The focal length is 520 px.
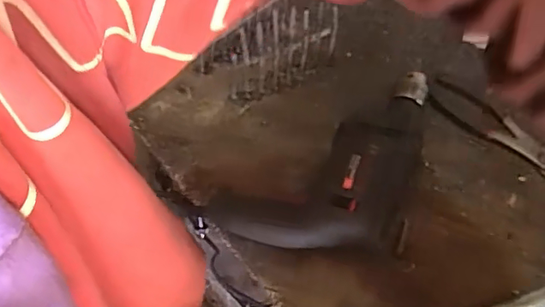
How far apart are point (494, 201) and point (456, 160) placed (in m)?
0.060

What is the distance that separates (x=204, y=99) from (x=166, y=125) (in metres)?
0.059

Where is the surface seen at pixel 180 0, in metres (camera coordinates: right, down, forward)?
(-0.039, -0.065, 0.218)

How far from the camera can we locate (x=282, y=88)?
64.9cm

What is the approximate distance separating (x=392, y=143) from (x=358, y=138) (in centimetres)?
3.4

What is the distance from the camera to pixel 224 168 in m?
0.578

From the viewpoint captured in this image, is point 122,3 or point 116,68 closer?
point 122,3

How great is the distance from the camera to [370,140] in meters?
0.531

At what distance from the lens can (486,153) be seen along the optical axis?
60.9 cm

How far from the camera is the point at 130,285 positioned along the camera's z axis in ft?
0.946

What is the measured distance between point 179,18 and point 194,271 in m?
0.200

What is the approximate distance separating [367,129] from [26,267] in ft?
1.351

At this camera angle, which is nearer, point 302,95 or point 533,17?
point 533,17

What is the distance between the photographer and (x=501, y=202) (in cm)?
57.3

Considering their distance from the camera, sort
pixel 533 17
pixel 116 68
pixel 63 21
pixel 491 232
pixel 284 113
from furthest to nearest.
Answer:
pixel 284 113 → pixel 491 232 → pixel 116 68 → pixel 63 21 → pixel 533 17

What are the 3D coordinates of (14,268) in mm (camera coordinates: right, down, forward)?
(-88, 39, 171)

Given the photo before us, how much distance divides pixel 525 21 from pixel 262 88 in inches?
18.85

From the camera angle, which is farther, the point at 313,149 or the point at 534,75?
the point at 313,149

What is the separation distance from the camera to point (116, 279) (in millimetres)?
272

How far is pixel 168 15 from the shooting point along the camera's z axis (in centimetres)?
22.5

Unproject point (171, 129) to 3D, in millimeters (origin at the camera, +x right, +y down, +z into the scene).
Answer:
(-119, -29, 603)

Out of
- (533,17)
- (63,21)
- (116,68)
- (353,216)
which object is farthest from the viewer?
(353,216)

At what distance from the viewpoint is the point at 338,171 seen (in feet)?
1.686
